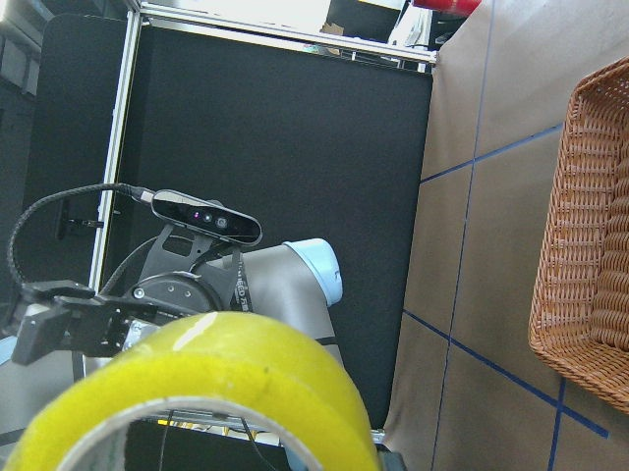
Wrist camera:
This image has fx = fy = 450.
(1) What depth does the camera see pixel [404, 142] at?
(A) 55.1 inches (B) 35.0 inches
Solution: A
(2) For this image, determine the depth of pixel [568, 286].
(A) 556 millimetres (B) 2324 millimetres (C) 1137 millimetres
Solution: A
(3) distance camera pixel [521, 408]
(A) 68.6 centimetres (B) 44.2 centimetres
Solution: A
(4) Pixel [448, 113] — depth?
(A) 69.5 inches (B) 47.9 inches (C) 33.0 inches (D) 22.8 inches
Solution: B
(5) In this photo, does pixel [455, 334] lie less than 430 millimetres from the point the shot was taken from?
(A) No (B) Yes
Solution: A
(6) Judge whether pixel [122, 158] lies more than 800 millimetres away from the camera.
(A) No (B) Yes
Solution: B
